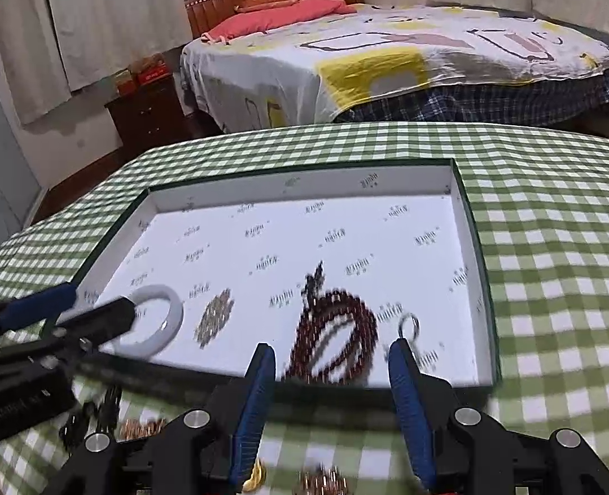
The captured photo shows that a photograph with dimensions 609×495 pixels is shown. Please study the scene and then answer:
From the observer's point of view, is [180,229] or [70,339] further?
[180,229]

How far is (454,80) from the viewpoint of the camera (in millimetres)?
585

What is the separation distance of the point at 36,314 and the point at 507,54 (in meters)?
0.97

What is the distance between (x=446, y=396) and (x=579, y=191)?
314 millimetres

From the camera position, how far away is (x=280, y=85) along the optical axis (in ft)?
2.11

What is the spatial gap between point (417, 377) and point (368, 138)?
1.352ft

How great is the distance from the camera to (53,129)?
1.90 metres

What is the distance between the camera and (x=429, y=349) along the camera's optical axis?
0.19m

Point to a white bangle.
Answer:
[161, 320]

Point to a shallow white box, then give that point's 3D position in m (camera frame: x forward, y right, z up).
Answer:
(475,249), at (0.197, 0.106, 0.000)

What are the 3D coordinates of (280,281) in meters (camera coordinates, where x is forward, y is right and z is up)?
(0.255, -0.018, -0.025)

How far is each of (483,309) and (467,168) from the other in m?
0.22

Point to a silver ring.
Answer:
(407, 325)

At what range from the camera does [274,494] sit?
5.58 inches

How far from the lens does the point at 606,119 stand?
41.01 inches

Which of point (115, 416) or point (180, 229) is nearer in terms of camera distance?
point (115, 416)

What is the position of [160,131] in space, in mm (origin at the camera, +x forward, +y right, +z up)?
(2007, -936, 750)

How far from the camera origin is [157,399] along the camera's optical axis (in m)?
0.20

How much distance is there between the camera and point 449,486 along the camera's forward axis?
5.8cm

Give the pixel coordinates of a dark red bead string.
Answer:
[334, 334]

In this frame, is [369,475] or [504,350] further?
[504,350]
